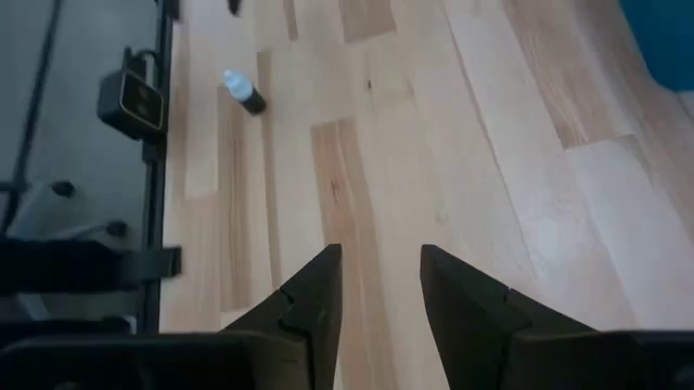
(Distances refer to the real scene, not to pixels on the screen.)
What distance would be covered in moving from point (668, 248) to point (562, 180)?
69 mm

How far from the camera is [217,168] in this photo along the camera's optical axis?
1.014ft

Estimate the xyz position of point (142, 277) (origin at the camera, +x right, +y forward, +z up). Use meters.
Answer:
(-0.165, 0.280, -0.064)

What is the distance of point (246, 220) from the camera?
28.5 centimetres

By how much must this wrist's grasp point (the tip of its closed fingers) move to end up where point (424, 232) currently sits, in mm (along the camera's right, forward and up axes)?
(43, 137, -6)

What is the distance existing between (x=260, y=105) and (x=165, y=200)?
0.395 ft

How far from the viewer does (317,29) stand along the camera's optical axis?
0.332 metres

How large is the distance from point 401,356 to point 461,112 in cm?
18.1

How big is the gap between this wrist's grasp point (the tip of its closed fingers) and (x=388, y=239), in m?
0.144

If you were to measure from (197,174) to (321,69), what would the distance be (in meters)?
0.145

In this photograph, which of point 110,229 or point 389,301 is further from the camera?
point 110,229

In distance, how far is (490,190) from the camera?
244 mm

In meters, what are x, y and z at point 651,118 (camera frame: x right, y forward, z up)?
(0.203, 0.233, 0.053)

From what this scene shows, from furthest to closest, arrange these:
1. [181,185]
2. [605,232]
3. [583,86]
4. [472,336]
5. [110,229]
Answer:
[110,229], [181,185], [583,86], [605,232], [472,336]

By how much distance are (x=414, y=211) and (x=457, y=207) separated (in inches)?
1.16

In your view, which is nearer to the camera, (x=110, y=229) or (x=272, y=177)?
(x=272, y=177)

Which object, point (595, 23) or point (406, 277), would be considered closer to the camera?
point (406, 277)

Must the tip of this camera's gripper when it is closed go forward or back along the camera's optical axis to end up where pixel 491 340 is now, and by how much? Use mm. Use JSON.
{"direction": "back", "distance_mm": 45}

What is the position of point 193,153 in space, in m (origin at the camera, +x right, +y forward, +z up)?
(-0.142, 0.322, 0.041)

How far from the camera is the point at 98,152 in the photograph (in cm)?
155.8

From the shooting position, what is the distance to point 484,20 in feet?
0.952

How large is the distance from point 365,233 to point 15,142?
2.223 m

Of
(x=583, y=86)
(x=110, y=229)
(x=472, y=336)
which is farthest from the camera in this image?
(x=110, y=229)

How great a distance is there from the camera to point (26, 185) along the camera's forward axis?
1.594 metres

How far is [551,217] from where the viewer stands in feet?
0.751

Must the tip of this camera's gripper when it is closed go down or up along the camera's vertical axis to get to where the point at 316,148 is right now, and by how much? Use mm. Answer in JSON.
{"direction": "up", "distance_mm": 59}

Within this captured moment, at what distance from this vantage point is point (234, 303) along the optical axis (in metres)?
0.264
